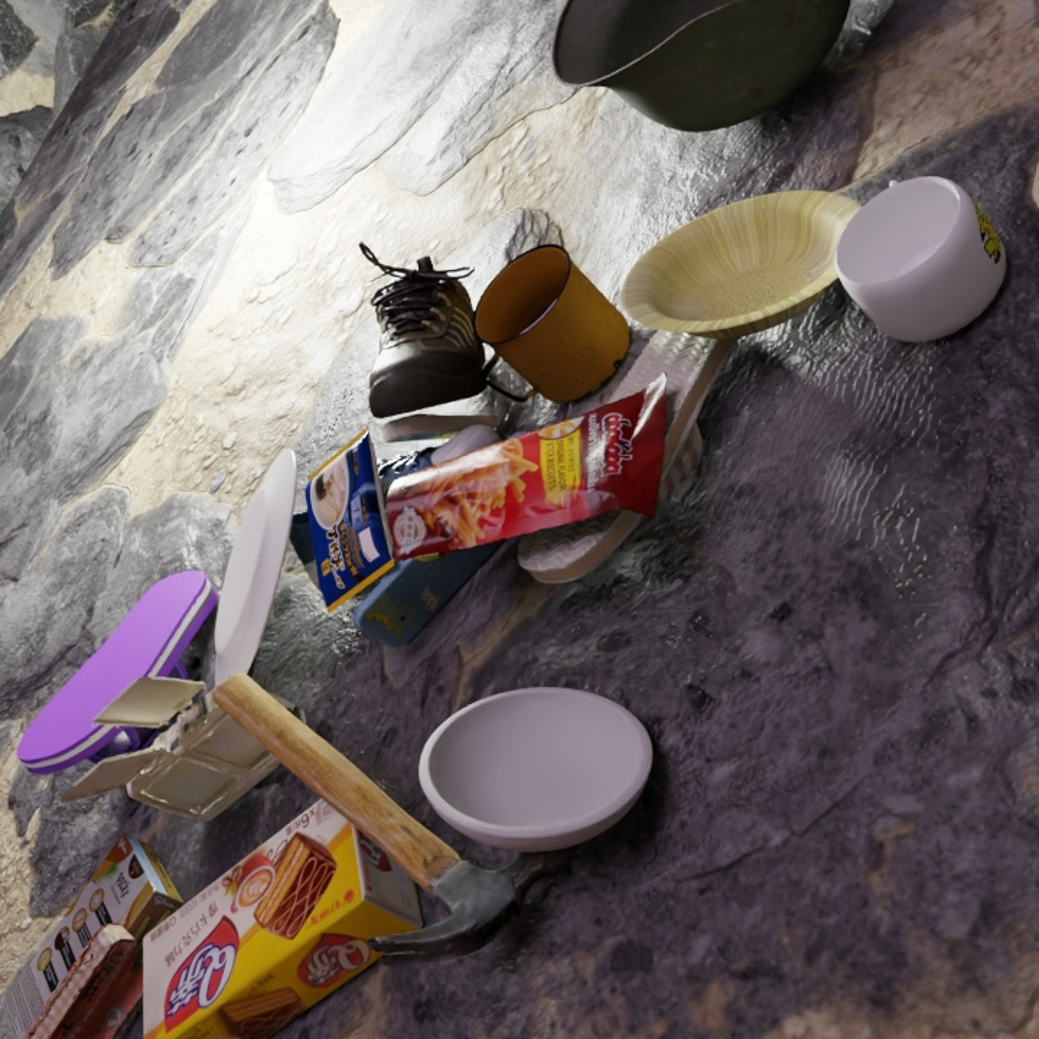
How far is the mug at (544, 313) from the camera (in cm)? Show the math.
Edge pixels: (500, 270), (609, 379)
Actual size ≈ 12.8 cm
Size in the image = √((609 - 500)² + (379 - 270)²) = 154 px
Focal length ≈ 1320 px
Depth = focal length × actual size / size in the image = 1320 × 12.8 / 154 = 109.7 cm
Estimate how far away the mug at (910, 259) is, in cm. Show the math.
Edge pixels: (872, 197), (972, 322)
Actual size ≈ 10.6 cm
Size in the image = √((972 - 872)² + (322 - 197)²) = 160 px
Depth = focal length × actual size / size in the image = 1320 × 10.6 / 160 = 87.5 cm
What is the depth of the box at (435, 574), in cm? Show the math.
Edge pixels: (457, 432), (414, 638)
Actual size ≈ 17.2 cm
Size in the image = √((457 - 414)² + (638 - 432)²) = 210 px
Depth = focal length × actual size / size in the image = 1320 × 17.2 / 210 = 108.1 cm
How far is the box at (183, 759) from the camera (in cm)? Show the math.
Edge pixels: (61, 798), (279, 764)
Actual size ≈ 18.3 cm
Size in the image = √((279 - 61)² + (798 - 764)²) = 221 px
Depth = focal length × actual size / size in the image = 1320 × 18.3 / 221 = 109.3 cm
